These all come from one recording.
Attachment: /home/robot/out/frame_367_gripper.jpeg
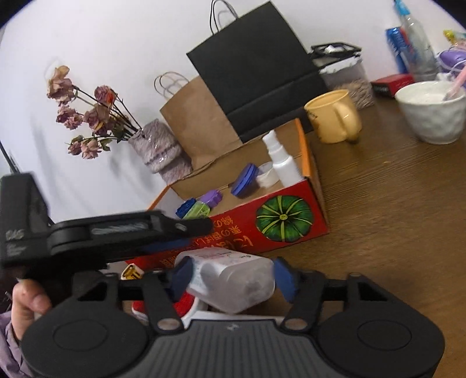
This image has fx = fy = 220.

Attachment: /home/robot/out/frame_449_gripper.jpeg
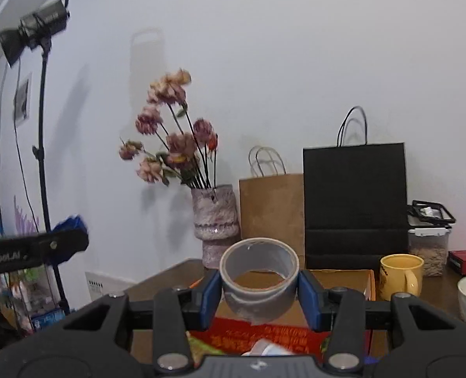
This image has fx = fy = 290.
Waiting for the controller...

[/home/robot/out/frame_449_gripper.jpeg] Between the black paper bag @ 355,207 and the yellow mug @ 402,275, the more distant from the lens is the black paper bag.
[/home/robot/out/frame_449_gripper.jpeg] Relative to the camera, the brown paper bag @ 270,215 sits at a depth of 78.8 cm.
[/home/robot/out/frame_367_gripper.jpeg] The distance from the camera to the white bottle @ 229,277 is 14.4 cm.
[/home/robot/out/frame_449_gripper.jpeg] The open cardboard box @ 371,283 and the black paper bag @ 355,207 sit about 22.3 cm from each other.
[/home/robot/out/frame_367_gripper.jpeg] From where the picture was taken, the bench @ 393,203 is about 18.2 cm away.
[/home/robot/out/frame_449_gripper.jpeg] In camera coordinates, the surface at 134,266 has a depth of 117.5 cm.
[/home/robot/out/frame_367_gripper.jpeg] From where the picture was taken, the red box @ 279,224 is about 21.5 cm away.
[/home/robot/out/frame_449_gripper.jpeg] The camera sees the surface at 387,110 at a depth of 67.4 cm.
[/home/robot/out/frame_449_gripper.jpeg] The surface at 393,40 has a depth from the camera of 63.8 cm.
